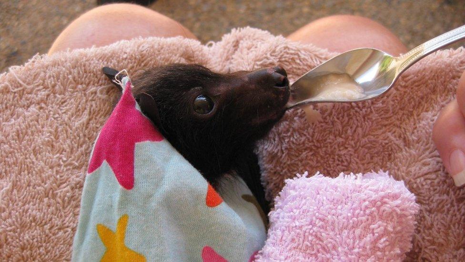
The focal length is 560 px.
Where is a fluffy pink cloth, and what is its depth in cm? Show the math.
Location: (340, 220)
Opposite edges: (269, 227), (416, 212)
Size in the image = sqrt((416 - 269)^2 + (227 - 212)^2) = 148 px
Physical size ≈ 6.5 cm
Depth = focal length * physical size / size in the image = 560 * 6.5 / 148 = 24.6 cm
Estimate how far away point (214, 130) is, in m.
0.27
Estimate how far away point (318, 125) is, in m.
0.29
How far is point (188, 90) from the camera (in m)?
0.27
